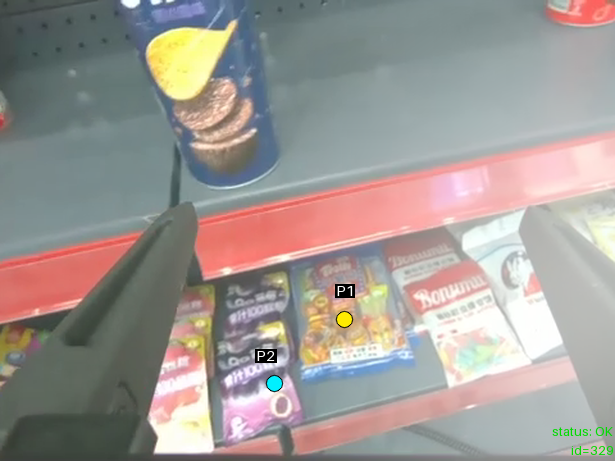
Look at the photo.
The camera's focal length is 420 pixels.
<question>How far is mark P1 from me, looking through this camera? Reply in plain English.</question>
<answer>It's roughly 635 mm from the lens.</answer>
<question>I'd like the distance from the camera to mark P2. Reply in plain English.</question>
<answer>Approximately 598 mm.</answer>
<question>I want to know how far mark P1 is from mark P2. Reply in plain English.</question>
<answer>Close to 137 mm.</answer>
